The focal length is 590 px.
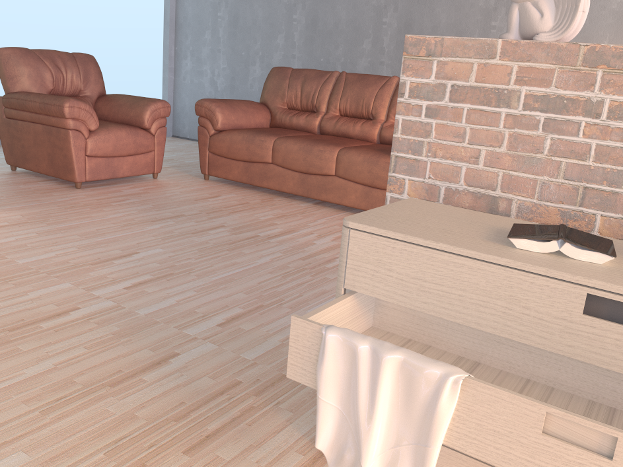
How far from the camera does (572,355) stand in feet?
3.62

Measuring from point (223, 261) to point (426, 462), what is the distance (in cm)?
195

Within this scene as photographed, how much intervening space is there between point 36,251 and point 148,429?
1.59 metres

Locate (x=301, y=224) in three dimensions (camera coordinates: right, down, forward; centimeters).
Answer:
(-6, -5, 369)

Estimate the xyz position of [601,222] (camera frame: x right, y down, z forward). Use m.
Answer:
(0.72, -0.03, 1.45)

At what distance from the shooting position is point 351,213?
163 inches

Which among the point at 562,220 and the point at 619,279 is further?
the point at 562,220

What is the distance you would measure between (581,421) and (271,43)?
5946 millimetres

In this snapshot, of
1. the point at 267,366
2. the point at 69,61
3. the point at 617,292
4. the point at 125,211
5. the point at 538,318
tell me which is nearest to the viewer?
the point at 617,292

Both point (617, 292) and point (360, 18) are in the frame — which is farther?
point (360, 18)

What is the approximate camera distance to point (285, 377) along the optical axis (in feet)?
6.05

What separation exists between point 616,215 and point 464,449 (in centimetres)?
76

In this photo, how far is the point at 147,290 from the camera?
2.43m

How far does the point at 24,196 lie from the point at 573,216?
3414mm

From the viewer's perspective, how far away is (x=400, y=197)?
1748mm

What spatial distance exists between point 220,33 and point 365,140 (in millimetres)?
2964

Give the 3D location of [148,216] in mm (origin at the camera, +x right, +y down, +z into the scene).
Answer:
(-985, -100, 3564)

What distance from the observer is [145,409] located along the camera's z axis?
162 cm

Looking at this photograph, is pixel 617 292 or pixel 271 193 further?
pixel 271 193

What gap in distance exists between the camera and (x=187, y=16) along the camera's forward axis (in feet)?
22.6

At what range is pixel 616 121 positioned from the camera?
4.57 ft

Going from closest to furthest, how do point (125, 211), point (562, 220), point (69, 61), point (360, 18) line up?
1. point (562, 220)
2. point (125, 211)
3. point (69, 61)
4. point (360, 18)

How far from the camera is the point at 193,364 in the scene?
6.14ft
